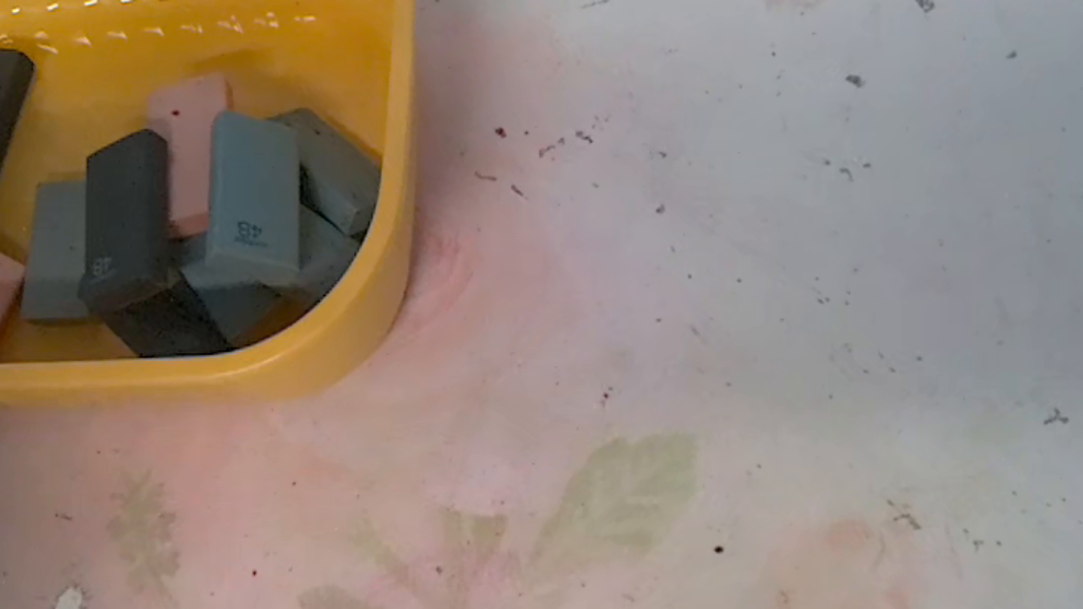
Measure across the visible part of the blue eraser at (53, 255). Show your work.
True size ~ 4.5 cm
Edges: (49, 182), (57, 321)
Size in the image = sqrt((57 - 49)**2 + (321 - 182)**2) = 139 px
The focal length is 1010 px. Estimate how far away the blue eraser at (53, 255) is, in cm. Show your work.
Depth = focal length * true size / size in the image = 1010 * 4.5 / 139 = 32.7 cm
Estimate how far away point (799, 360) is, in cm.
28.8
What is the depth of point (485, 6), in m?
0.344
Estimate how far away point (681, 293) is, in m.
0.301
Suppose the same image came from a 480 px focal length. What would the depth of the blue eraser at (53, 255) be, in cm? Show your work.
Depth = focal length * true size / size in the image = 480 * 4.5 / 139 = 15.5 cm
